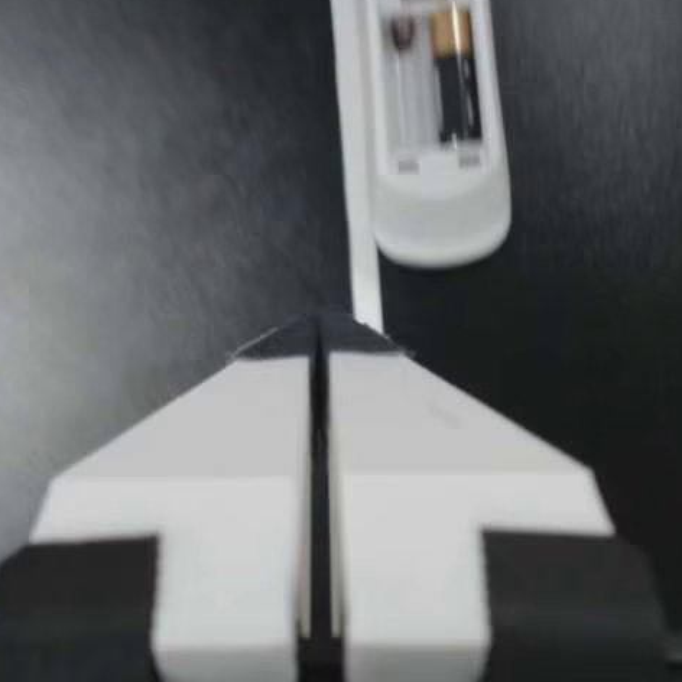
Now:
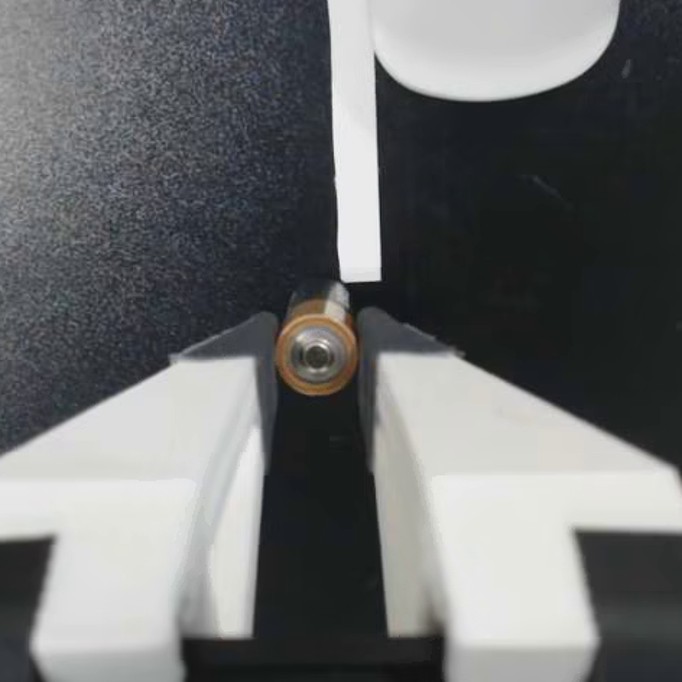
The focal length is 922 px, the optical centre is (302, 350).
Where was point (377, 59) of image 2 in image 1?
[377, 243]
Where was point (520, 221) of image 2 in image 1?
[468, 336]
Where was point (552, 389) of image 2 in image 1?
hidden
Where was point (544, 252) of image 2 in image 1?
[484, 354]
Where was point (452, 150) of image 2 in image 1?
[424, 296]
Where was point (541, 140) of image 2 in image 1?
[476, 289]
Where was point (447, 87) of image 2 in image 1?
[416, 255]
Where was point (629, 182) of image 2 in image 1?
[532, 312]
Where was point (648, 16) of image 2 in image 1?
[533, 219]
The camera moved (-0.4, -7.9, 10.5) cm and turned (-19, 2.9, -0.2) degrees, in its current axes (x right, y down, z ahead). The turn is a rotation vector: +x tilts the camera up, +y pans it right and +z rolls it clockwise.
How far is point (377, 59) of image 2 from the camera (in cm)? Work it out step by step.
Match in image 1: (377, 243)
Lens distortion: small
With the camera's turn undone = (377, 243) rotated by (19, -2.9, 0.2) degrees = (336, -91)
Parallax in y = -91 - 59 = -150 px
Pixels from centre = -91 - 350 = -441 px
Depth = (focal length × move down - pixels from centre × move ahead) / parallax = (922 × (-7.9) - (-441) × 10.5) / (-150) = (-7283.8 - (-4630.5)) / (-150) = -2653.3 / (-150) = 17.7 cm
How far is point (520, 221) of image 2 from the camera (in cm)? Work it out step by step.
Match in image 1: (468, 336)
Lens distortion: small
With the camera's turn undone = (468, 336) rotated by (19, -2.9, 0.2) degrees = (429, 19)
Parallax in y = 19 - 221 = -202 px
Pixels from centre = 19 - 350 = -331 px
Depth = (focal length × move down - pixels from centre × move ahead) / parallax = (922 × (-7.9) - (-331) × 10.5) / (-202) = (-7283.8 - (-3475.5)) / (-202) = -3808.3 / (-202) = 18.9 cm
